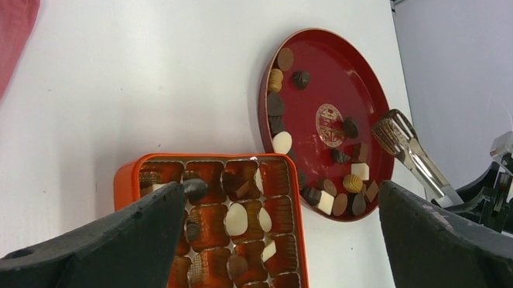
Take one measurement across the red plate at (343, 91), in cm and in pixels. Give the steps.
Actual size: about 23.5 cm
Edges: (314, 29), (330, 179)
Size in pixels = sqrt((330 - 314)^2 + (179 - 29)^2) = 151 px
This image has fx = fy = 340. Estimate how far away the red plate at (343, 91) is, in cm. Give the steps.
Depth = focal length * actual size / size in pixels = 340 * 23.5 / 151 = 52.9 cm
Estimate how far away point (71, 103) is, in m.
0.300
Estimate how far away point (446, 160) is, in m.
0.773
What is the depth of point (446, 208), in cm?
48.7
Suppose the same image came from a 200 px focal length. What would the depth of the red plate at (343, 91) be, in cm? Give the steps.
Depth = focal length * actual size / size in pixels = 200 * 23.5 / 151 = 31.1 cm
